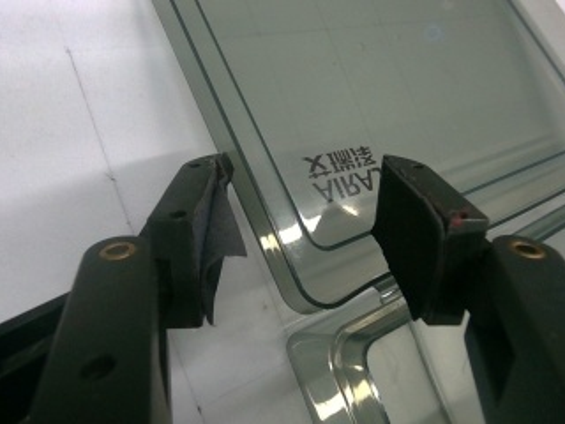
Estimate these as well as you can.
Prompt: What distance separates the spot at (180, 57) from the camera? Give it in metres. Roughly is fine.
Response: About 0.12 m.

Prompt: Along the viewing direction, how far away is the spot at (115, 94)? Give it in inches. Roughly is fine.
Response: About 4 in.

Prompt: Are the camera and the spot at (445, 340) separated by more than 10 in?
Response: Nope.

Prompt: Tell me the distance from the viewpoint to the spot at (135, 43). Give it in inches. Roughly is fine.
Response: About 5 in.

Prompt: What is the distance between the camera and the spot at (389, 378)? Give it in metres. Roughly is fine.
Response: About 0.13 m.

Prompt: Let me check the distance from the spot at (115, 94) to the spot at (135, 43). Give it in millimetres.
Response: About 19 mm.

